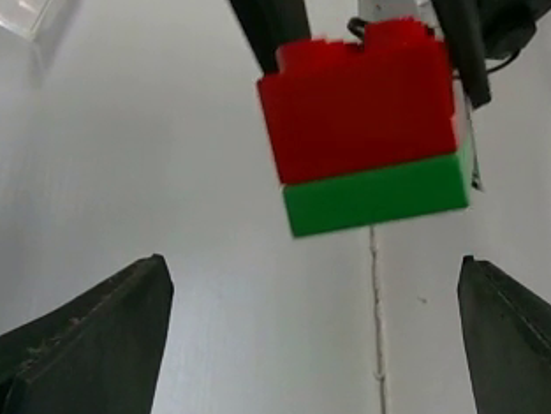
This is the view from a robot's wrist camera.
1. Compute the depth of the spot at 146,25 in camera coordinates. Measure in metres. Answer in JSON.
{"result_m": 0.489}
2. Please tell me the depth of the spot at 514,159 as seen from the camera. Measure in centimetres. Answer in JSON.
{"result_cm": 67.0}
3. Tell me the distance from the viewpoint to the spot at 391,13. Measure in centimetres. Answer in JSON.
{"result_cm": 64.4}
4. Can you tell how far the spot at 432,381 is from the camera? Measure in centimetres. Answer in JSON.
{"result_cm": 49.2}
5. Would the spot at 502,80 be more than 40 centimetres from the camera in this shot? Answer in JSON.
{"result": true}
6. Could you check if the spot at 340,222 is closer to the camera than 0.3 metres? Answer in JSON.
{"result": true}
